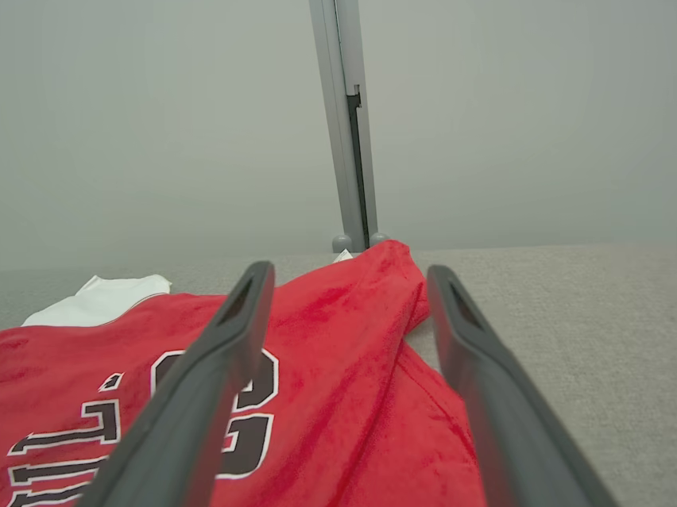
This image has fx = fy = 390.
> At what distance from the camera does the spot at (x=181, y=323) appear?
Depth: 31.7 cm.
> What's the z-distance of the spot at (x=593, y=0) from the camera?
Its depth is about 47.8 cm.
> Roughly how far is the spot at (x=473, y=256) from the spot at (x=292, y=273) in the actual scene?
Close to 18.5 cm.
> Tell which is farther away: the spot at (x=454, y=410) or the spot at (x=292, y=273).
The spot at (x=292, y=273) sits farther back.
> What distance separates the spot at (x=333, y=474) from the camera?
It's 19.1 cm away.
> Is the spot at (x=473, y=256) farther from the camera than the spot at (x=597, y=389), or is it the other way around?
The spot at (x=473, y=256) sits farther back.
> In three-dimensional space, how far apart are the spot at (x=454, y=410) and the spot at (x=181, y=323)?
About 22.0 cm.
